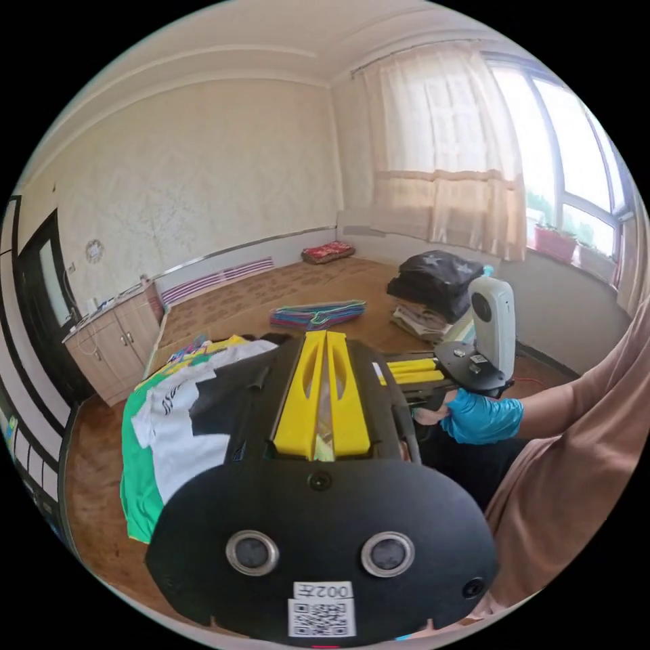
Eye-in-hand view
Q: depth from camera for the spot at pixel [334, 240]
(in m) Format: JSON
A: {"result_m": 2.98}
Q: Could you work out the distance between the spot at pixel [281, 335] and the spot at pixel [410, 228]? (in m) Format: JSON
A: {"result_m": 1.93}
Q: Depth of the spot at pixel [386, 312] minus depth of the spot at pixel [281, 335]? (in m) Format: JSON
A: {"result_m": 0.24}
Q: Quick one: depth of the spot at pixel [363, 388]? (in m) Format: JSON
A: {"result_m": 0.08}
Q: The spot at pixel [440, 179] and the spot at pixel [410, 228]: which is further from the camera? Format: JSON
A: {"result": "spot at pixel [410, 228]"}
